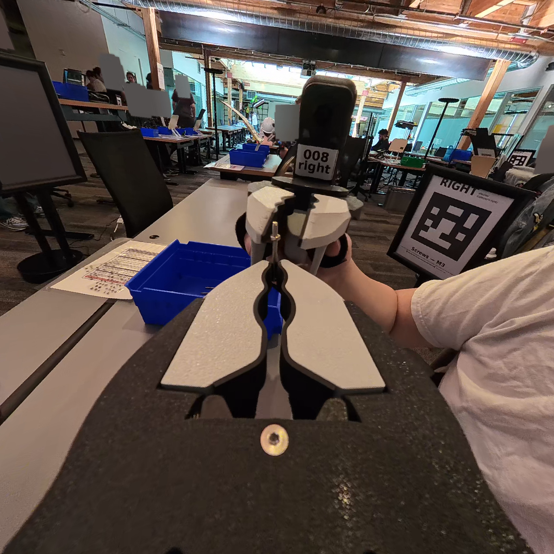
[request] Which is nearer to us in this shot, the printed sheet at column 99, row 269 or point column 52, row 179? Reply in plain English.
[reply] Between the printed sheet at column 99, row 269 and point column 52, row 179, the one that comes first in depth is the printed sheet at column 99, row 269.
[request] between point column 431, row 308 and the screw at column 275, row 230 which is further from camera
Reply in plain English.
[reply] Out of point column 431, row 308 and the screw at column 275, row 230, the one further from the camera is point column 431, row 308.
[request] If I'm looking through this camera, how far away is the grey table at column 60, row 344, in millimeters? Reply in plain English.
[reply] Seen from the camera, the grey table at column 60, row 344 lies at a depth of 417 mm.
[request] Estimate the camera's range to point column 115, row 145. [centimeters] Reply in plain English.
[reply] From the viewpoint of this photo, point column 115, row 145 is 106.6 cm away.
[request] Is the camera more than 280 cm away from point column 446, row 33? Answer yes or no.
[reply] Yes
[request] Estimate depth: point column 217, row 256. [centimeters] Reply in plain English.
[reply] In camera coordinates, point column 217, row 256 has a depth of 60.2 cm.
